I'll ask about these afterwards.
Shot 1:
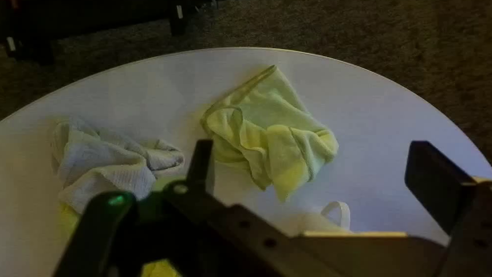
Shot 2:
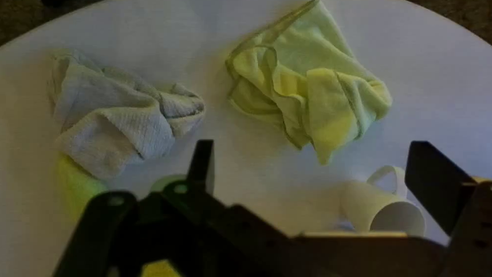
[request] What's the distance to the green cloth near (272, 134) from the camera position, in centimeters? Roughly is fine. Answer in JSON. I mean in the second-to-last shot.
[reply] {"result_cm": 58}
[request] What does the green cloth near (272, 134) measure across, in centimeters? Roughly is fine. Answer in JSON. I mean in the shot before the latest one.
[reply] {"result_cm": 19}
